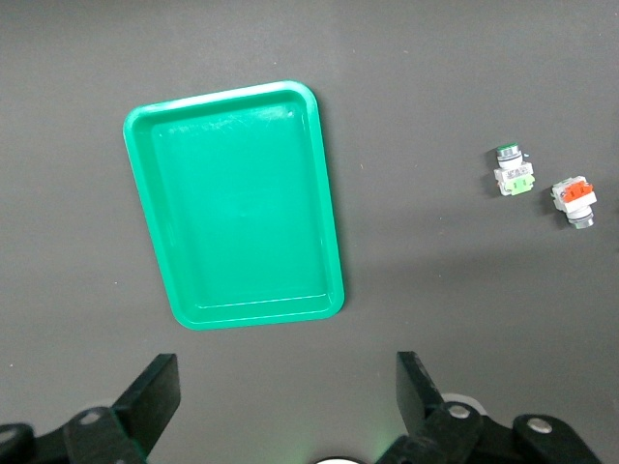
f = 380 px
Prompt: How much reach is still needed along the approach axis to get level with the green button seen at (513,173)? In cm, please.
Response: 32.5 cm ahead.

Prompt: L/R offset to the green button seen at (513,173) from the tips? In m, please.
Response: Roughly 0.267 m to the right for the green button seen at (513,173).

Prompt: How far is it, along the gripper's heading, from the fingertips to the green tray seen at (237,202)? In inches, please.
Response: 15.2 in forward.

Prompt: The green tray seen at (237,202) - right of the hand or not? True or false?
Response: false

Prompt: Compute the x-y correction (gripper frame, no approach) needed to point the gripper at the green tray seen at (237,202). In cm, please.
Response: To center the green tray seen at (237,202) on the tool axis, the gripper moves 9.9 cm to the left and 7.7 cm up.

